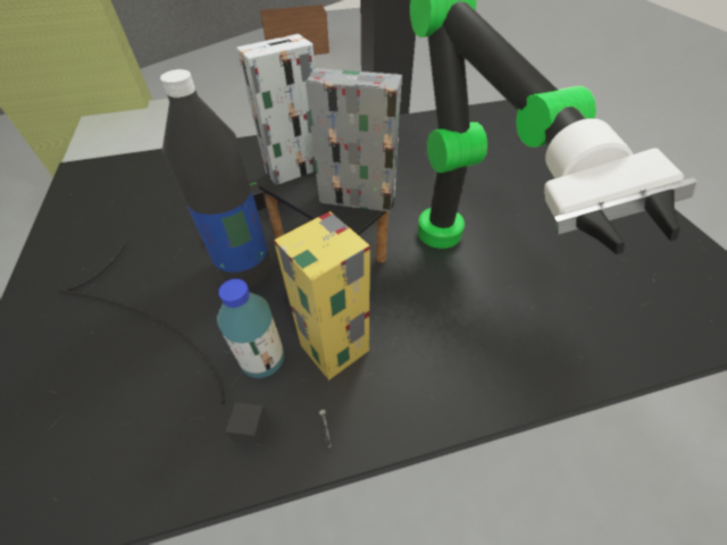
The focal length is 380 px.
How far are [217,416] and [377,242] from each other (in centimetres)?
33.8

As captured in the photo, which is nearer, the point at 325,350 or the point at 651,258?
the point at 325,350

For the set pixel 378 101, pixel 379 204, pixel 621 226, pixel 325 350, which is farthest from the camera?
pixel 621 226

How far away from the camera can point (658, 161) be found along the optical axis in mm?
350

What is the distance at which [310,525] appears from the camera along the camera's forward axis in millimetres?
1123

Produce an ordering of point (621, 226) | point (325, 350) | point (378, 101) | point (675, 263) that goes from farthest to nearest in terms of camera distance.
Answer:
point (621, 226), point (675, 263), point (325, 350), point (378, 101)

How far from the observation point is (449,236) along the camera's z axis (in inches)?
25.44

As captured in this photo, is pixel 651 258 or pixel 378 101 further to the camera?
pixel 651 258

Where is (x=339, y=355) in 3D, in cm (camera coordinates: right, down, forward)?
(-3.1, 10.6, 48.8)

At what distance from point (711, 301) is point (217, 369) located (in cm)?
74.8

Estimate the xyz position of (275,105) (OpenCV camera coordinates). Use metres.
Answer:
(-0.113, -0.216, 0.493)

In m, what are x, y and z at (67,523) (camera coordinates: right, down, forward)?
(-0.316, 0.269, 0.409)

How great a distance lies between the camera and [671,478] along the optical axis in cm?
119.7

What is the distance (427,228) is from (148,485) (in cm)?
52.3

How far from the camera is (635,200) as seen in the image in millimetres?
342

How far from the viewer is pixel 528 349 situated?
54.2 cm

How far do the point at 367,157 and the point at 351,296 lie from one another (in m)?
0.180

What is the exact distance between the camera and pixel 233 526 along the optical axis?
1.123 metres

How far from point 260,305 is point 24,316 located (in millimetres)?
422

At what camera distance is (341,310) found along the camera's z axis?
1.383ft

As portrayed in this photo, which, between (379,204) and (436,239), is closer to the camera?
(379,204)

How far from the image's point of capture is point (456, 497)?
116.6cm

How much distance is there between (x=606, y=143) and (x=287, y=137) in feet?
1.253
